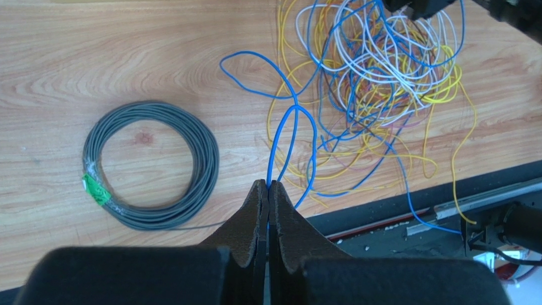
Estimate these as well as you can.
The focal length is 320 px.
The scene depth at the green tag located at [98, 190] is 285 millimetres.
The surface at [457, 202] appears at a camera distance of 473 millimetres.
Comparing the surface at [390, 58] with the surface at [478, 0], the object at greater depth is the surface at [390, 58].
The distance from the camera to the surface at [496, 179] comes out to 508 millimetres.
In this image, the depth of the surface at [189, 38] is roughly 307 millimetres.
